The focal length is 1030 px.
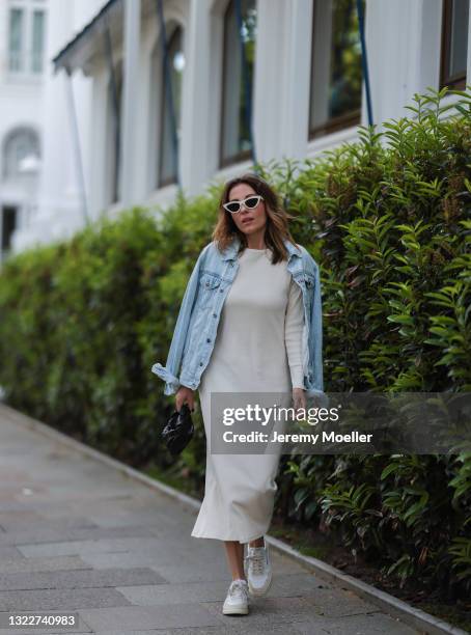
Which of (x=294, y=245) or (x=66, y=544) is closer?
(x=294, y=245)

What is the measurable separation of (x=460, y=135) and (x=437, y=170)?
247 millimetres

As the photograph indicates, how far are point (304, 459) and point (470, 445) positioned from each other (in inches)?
81.7

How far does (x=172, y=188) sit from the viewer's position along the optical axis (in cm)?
1403

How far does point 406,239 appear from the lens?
16.7ft

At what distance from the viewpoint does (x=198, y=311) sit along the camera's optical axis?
5.27 m

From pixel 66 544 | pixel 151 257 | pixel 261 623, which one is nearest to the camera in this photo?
pixel 261 623

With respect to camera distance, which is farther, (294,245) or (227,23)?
(227,23)

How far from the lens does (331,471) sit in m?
6.24

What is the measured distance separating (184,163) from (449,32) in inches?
221

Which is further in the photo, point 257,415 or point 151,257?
point 151,257

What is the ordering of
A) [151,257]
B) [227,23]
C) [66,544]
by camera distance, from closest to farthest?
[66,544]
[151,257]
[227,23]

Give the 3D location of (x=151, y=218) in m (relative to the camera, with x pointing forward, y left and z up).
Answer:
(10.49, 0.85, 1.01)

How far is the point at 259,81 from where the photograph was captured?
1085 cm

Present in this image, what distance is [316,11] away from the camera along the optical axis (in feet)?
35.6

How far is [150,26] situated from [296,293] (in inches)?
409

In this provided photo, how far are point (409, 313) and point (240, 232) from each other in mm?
982

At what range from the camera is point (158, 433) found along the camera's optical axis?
992 cm

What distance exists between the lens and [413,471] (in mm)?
5145

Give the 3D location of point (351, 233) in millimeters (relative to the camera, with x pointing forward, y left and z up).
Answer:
(5723, -643, 464)

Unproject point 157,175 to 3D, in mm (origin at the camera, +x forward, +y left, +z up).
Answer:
(15094, 1148, 2076)

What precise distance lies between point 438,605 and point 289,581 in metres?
1.01

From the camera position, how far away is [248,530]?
510 centimetres
